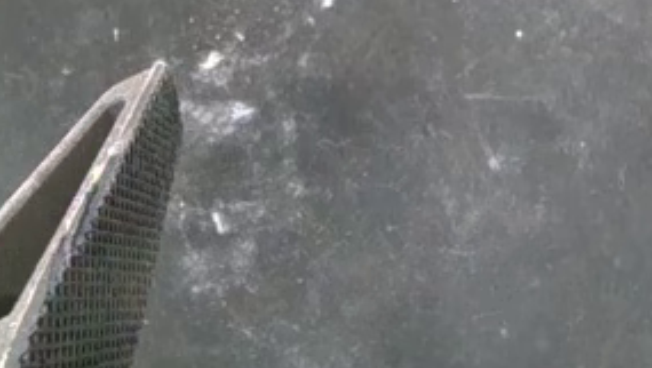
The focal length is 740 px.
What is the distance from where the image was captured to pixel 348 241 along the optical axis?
0.252 meters

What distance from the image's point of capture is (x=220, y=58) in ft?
0.854

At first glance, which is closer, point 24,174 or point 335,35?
point 24,174

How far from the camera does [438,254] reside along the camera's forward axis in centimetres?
25.5

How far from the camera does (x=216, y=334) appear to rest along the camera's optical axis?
9.44 inches

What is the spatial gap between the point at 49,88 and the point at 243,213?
76mm

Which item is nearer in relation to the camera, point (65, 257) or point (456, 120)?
point (65, 257)

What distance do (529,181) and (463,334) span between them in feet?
0.198

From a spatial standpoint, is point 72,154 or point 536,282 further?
point 536,282

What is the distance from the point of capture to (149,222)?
11.1 cm

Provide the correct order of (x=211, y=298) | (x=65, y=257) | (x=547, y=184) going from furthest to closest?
(x=547, y=184), (x=211, y=298), (x=65, y=257)

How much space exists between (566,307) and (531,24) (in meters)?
0.108

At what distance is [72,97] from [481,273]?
0.150 meters

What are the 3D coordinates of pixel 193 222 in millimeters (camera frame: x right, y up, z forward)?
(-42, -12, 247)

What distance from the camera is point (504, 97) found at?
10.70 inches

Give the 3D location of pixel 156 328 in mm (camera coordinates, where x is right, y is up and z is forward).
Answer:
(-51, -43, 238)

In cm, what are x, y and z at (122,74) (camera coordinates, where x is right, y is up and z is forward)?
(-6.8, 3.8, 25.5)

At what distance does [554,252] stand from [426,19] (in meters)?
0.098

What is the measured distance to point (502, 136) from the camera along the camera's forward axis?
0.268 m

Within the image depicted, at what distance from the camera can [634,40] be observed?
287mm

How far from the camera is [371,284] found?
0.250 metres

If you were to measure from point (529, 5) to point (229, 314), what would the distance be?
0.530 ft

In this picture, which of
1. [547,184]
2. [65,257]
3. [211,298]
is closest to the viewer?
[65,257]
